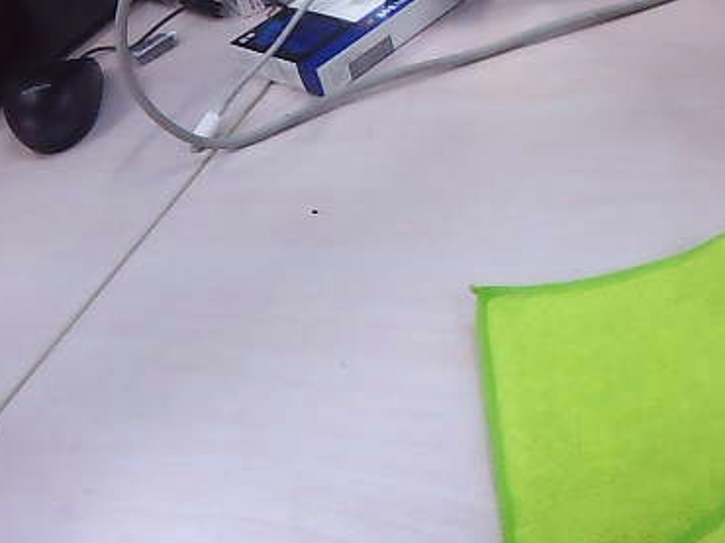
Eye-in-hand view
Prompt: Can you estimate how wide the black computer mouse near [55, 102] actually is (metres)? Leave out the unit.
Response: 0.070

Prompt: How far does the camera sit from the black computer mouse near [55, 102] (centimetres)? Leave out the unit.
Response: 59.9

